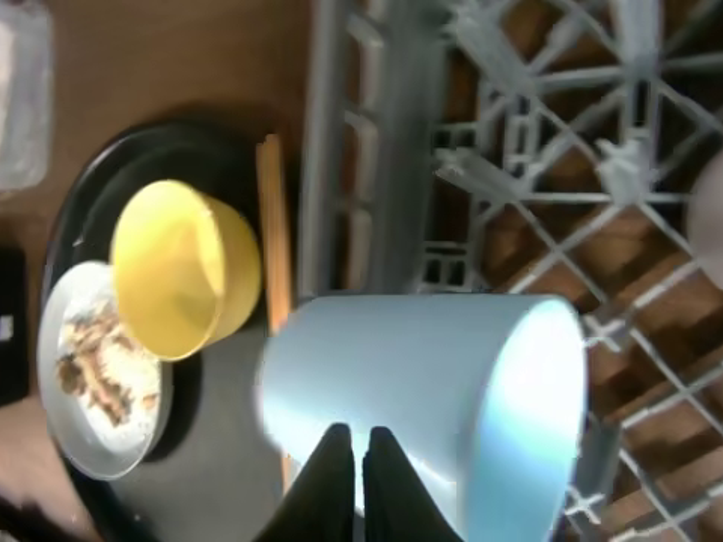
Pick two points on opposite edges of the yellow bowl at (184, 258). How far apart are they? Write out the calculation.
Real span ≈ 11.8 cm
Opposite edges: (175, 180), (196, 349)
Span in the image = √((196 - 175)² + (349 - 180)²) = 170 px
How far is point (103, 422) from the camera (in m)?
0.439
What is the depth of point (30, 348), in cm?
53.0
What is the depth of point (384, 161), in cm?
22.7
